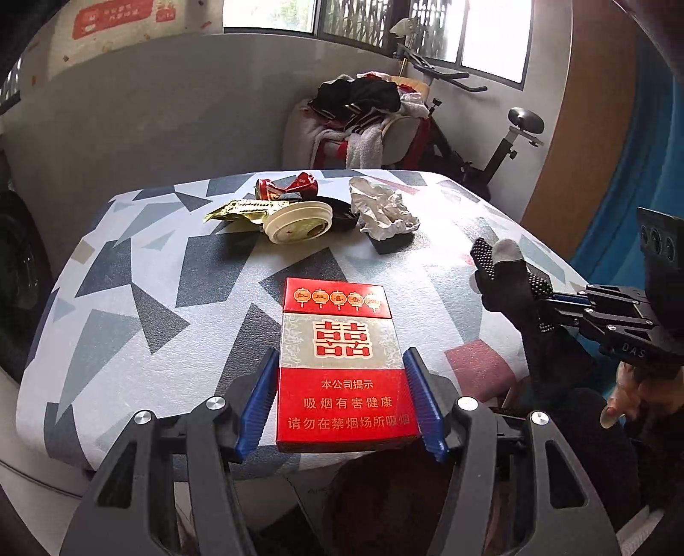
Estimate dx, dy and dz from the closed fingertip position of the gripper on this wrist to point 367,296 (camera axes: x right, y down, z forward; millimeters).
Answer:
(15, -28, 8)

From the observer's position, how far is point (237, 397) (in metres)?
0.081

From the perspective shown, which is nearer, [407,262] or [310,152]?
[407,262]

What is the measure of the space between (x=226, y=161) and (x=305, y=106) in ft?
1.528

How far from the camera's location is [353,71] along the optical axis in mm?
1187

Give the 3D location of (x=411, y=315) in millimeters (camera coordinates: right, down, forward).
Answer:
(79, 34, 283)

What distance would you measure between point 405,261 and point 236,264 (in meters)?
0.225

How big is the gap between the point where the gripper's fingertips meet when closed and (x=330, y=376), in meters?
0.030

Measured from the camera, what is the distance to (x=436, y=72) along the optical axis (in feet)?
3.030

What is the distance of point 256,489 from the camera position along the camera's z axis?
466 millimetres

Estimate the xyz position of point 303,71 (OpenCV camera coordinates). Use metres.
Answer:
(-0.186, -1.087, 1.008)

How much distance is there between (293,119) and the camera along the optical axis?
3.630 feet

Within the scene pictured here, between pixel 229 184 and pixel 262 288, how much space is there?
34.1 centimetres

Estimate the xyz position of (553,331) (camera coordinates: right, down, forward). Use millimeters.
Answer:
(154, 34, 141)

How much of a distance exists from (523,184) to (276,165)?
4.576ft

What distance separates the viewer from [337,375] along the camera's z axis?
102 millimetres

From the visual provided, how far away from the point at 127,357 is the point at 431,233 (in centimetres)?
46.3

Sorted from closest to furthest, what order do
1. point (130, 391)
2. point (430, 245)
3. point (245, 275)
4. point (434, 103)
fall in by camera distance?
point (130, 391) → point (245, 275) → point (430, 245) → point (434, 103)

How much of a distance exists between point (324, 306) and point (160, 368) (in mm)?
192

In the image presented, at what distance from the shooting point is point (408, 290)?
31.2cm

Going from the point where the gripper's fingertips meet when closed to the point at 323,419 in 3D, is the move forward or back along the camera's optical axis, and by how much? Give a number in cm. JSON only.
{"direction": "back", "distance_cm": 4.3}

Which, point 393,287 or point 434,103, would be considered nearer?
point 393,287

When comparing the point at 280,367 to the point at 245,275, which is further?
the point at 245,275

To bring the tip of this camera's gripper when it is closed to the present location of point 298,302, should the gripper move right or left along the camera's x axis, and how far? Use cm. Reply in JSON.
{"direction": "left", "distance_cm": 2.0}

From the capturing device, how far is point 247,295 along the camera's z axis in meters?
0.281

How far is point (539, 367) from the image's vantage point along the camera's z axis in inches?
5.65

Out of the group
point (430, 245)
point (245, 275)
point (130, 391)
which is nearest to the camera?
point (130, 391)
